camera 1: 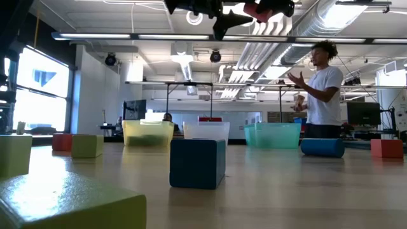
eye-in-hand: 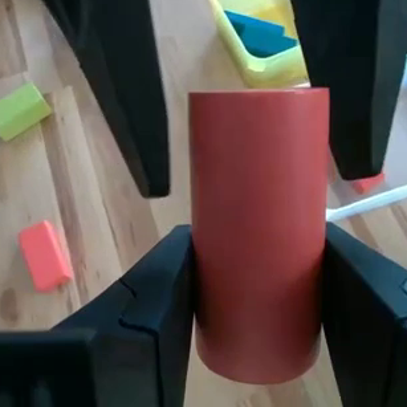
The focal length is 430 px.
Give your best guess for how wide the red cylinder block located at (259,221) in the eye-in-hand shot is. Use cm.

2.8 centimeters, roughly.

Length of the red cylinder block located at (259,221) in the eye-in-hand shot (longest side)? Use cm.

6.1 centimeters, roughly.

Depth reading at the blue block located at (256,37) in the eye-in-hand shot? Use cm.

Roughly 48.3 centimeters.

